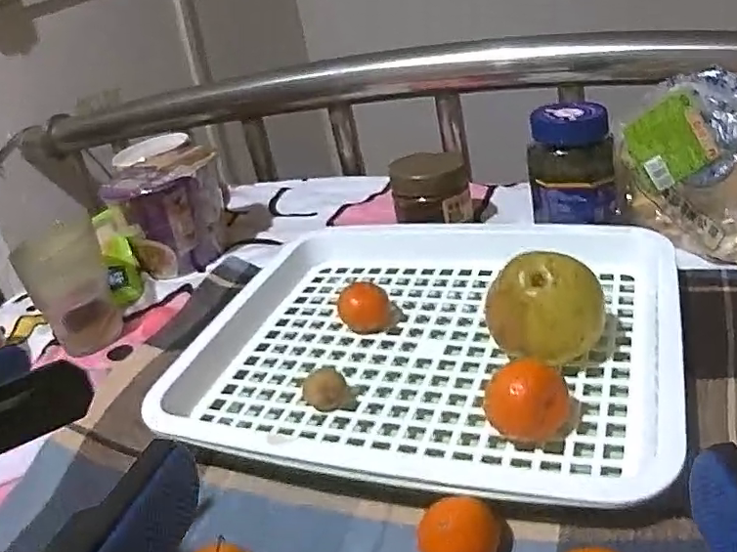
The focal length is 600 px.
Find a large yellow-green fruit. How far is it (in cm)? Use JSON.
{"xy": [546, 306], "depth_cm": 32.4}
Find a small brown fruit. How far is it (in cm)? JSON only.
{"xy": [326, 389], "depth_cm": 34.8}
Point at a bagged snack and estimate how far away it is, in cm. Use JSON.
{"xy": [717, 179], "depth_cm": 42.9}
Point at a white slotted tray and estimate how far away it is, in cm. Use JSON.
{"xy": [659, 364], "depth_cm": 31.3}
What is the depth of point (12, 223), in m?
0.924
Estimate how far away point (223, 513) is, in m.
0.308
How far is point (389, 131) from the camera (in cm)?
187.0
